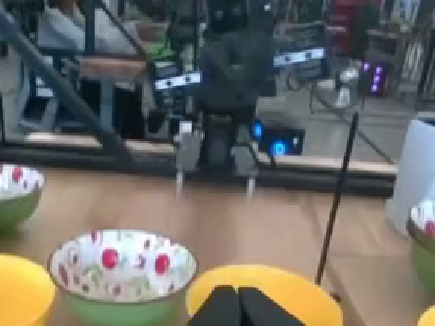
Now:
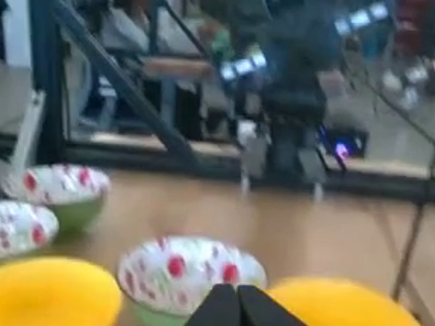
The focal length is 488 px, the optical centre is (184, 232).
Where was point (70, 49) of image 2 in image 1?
[6, 49]
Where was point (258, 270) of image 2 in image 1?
[189, 260]
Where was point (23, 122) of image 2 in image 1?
out of view
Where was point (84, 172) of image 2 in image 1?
[17, 170]
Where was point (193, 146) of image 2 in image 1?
[129, 144]
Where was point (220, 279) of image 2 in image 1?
[153, 270]
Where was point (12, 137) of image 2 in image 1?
out of view
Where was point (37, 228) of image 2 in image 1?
out of view
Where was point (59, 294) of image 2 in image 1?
out of view
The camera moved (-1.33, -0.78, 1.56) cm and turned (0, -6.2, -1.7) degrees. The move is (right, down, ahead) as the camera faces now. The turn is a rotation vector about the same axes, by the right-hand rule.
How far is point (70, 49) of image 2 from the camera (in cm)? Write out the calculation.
Match in image 1: (6, 49)
Lens distortion: small
With the camera's turn undone = (6, 49) rotated by (0, 6.2, 1.7) degrees = (69, 51)
Disparity in y = 51 - 49 = 2 px, too small to triangulate
Depth ≈ 71.9 cm
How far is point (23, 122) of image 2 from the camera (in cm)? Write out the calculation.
Match in image 1: out of view, so can't triangulate
Depth ≈ 72.0 cm
